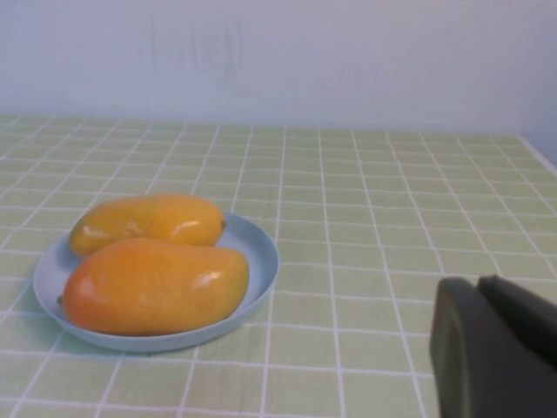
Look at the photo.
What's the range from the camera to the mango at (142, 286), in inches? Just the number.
13.2
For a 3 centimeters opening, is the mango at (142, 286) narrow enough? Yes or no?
No
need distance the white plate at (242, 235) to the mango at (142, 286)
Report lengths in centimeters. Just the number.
14.5
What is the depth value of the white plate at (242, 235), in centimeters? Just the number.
46.6
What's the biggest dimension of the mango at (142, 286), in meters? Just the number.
0.121
